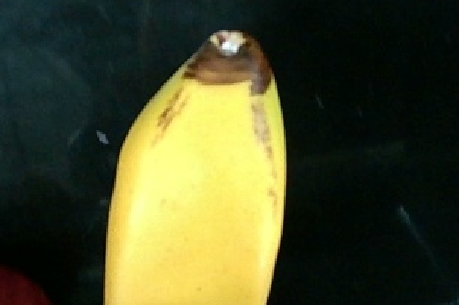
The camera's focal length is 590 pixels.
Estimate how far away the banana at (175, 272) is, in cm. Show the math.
Physical size ≈ 3.3 cm
Opposite edges: (105, 266), (272, 281)
Size in the image = √((272 − 105)² + (281 − 266)²) = 168 px
Distance from the camera = focal length × physical size ÷ size in the image = 590 × 3.3 ÷ 168 = 11.6 cm
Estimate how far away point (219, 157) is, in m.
0.104
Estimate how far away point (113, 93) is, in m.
0.219
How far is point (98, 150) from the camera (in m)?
0.229
